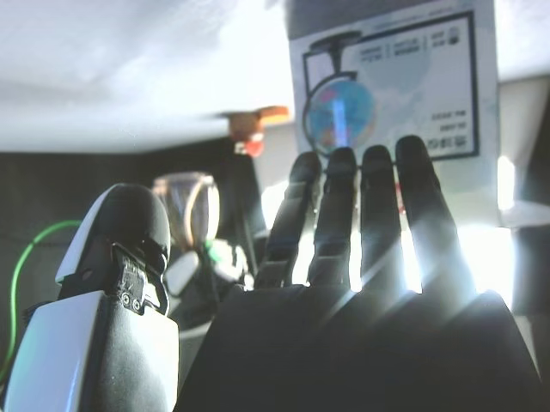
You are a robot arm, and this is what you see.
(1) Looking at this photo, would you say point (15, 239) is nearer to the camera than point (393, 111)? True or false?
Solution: false
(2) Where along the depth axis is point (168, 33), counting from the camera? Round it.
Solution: 19 cm from the camera.
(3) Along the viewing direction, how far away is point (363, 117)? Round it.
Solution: Depth: 23 cm.
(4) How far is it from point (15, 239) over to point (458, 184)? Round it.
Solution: About 87 cm apart.
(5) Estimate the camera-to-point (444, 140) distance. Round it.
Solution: Somewhere near 21 cm.
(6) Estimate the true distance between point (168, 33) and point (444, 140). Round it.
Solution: ~22 cm
